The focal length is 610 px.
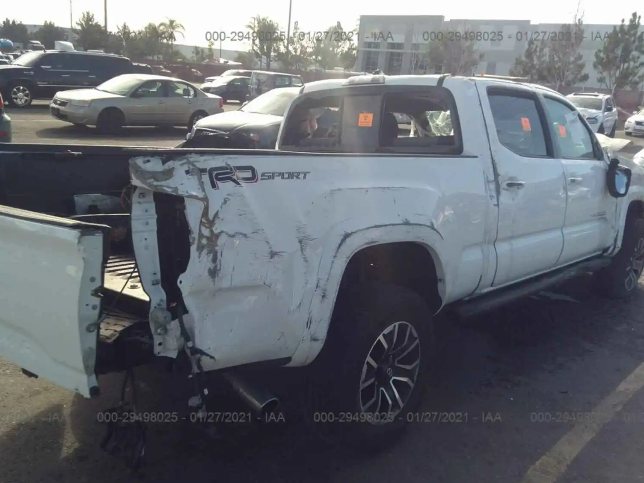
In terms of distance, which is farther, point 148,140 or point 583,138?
point 148,140

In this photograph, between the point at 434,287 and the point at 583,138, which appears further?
the point at 583,138

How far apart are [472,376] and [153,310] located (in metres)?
2.67

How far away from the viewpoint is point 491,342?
4.91 metres

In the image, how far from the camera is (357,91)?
14.6 ft

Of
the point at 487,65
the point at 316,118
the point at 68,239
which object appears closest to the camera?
the point at 68,239

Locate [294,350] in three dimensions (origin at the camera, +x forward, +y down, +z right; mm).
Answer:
(2700, 486, -122)

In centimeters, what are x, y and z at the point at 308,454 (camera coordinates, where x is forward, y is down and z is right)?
(320, 113, -7)

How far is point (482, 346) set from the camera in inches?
190

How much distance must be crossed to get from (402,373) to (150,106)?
46.5 ft

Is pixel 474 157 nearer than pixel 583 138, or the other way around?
pixel 474 157

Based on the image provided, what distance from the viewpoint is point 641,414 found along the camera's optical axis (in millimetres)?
3859

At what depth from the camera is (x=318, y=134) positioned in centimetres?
486

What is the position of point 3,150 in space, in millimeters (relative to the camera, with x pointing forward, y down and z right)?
(3358, -506, -1767)

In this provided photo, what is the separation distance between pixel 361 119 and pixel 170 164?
2.40 meters

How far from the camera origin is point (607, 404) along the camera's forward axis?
396 centimetres

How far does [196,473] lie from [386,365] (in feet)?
3.63

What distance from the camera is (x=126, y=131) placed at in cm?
1650

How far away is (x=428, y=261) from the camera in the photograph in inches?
138

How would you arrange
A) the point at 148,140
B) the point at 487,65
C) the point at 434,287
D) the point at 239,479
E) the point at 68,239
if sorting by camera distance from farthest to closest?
the point at 487,65 > the point at 148,140 > the point at 434,287 > the point at 239,479 > the point at 68,239

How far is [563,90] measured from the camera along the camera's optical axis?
160 ft

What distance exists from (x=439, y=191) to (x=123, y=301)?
1.75 metres

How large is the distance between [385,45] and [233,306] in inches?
2504
